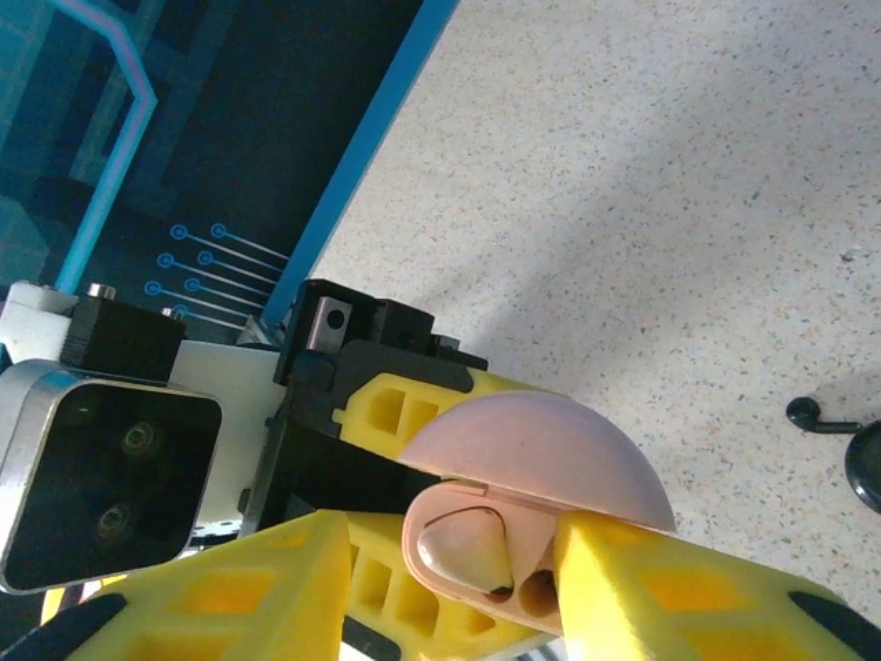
claw tip to the earbud at (803, 412) distance: 265 mm
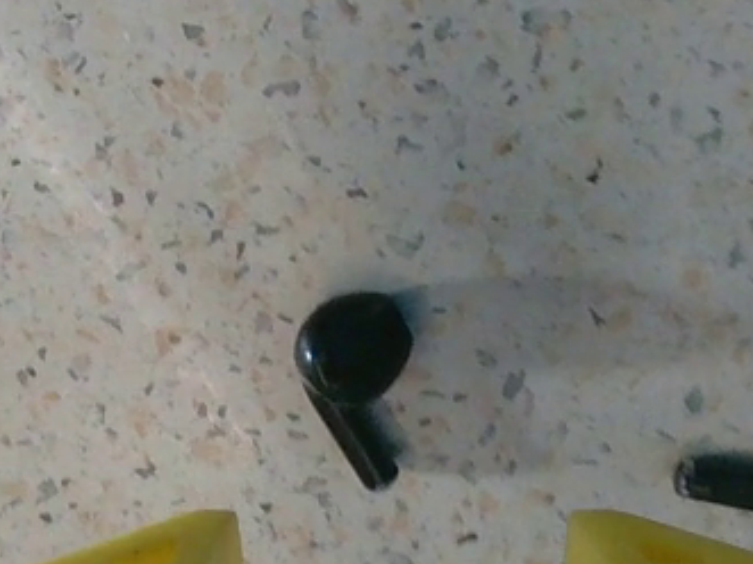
claw tip to the black earbud at (351, 349) distance: 36 mm
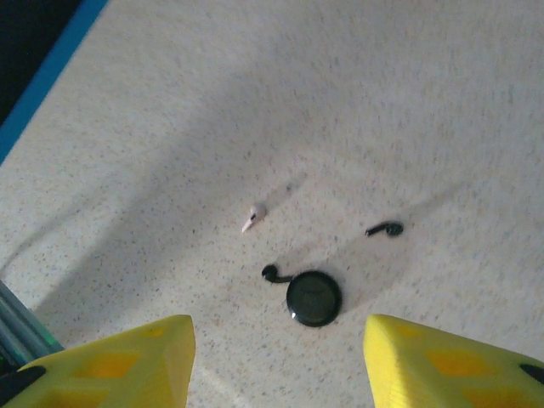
claw tip to the earbud at (393, 229) distance: 221 mm
